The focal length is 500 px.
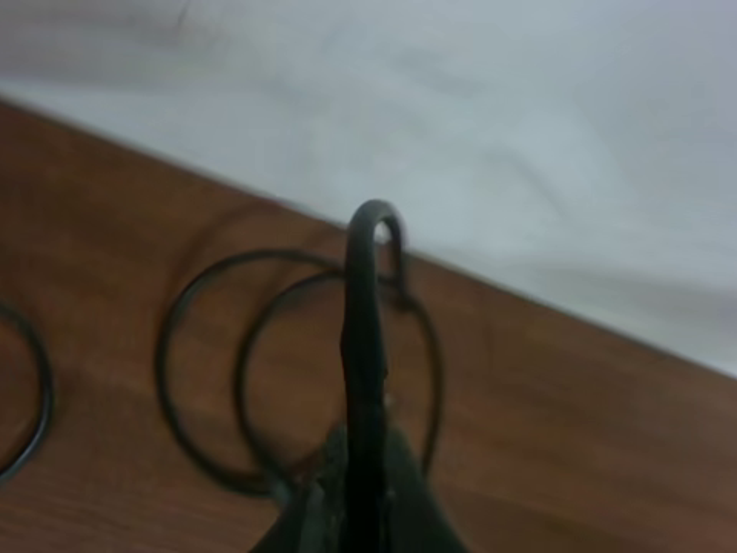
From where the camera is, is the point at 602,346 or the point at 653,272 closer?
the point at 653,272

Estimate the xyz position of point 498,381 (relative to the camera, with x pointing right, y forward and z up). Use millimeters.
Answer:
(94, 358, -76)

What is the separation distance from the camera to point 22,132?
32.0 centimetres

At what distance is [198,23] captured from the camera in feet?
0.724

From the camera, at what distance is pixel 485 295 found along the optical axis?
37.4 centimetres

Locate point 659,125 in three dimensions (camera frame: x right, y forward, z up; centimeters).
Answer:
(11.8, 19.9, 6.2)

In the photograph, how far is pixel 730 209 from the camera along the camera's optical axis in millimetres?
234

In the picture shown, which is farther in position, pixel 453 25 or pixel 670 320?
pixel 670 320

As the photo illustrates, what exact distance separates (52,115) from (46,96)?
17mm

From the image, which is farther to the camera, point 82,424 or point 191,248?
point 191,248

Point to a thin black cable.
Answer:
(363,354)

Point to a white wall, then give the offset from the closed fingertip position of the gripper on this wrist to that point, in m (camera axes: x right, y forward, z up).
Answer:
(576, 139), offset (0.092, 0.125, 0.095)

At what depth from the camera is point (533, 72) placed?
19.4 cm

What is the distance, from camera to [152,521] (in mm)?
281

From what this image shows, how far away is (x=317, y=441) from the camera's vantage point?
0.315m

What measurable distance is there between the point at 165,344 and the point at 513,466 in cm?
24.6

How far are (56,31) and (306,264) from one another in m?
0.188

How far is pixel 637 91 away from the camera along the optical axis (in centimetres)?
18.8

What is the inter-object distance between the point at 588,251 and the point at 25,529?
0.355 metres
